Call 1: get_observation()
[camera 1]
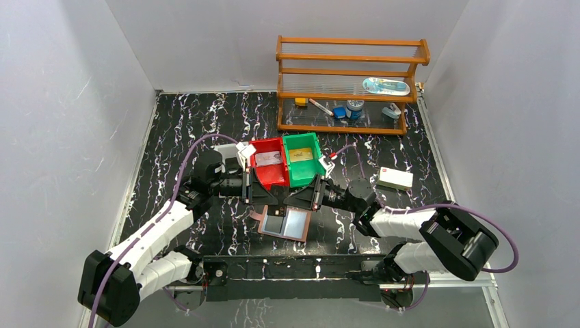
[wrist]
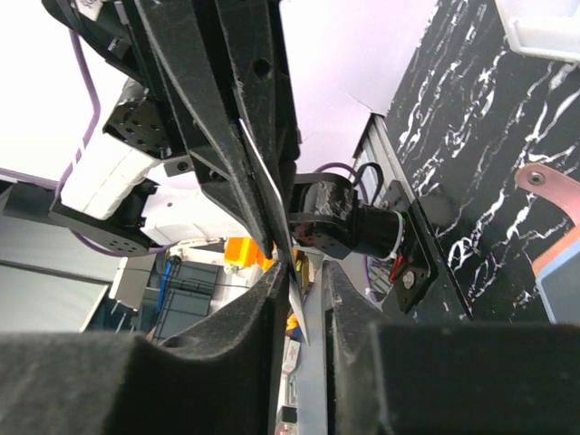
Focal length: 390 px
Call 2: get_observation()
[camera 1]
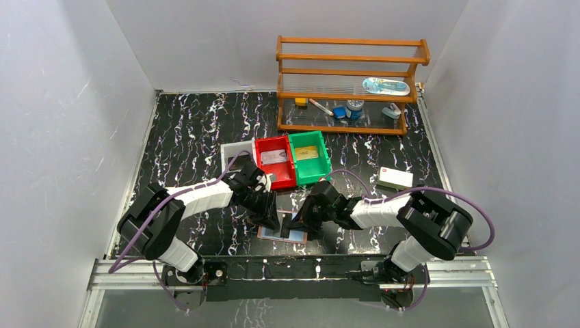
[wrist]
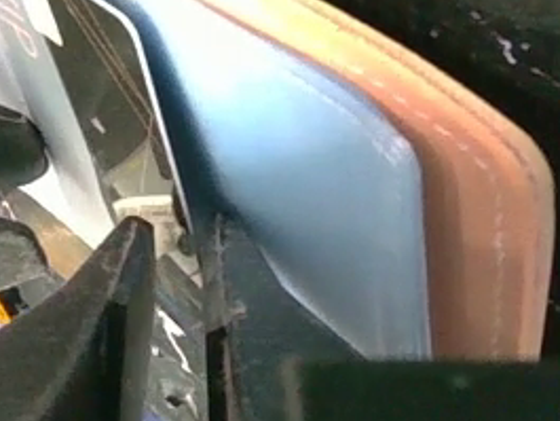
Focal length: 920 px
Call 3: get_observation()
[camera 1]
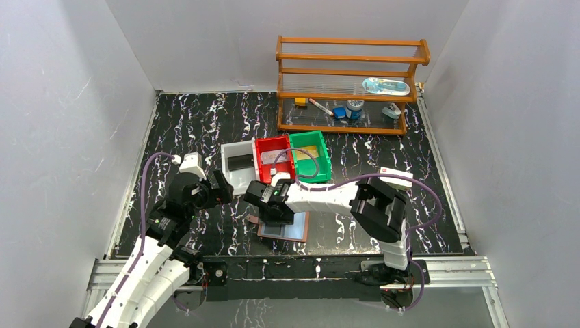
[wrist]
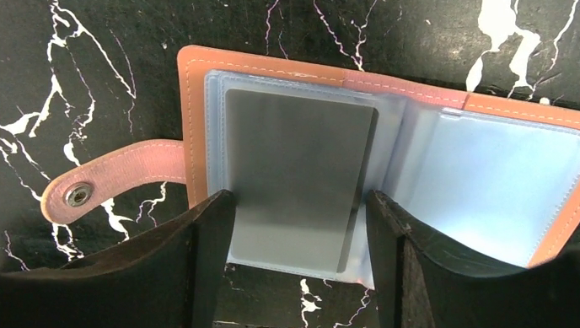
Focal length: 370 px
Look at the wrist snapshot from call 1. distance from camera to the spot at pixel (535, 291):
26 centimeters
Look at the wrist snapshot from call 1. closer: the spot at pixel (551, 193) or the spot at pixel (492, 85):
the spot at pixel (551, 193)
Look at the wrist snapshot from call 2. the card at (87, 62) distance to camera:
14 centimeters
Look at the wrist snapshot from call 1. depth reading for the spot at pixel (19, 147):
76 centimeters
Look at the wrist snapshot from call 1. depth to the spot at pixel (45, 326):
290 centimeters
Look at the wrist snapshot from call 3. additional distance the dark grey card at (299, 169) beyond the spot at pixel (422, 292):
7 centimeters
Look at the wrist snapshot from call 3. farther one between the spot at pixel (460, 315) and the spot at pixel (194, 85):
the spot at pixel (194, 85)
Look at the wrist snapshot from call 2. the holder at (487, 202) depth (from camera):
9 centimeters
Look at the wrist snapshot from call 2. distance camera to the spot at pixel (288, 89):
11 centimeters
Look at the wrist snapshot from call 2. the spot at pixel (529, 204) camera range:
9 centimeters
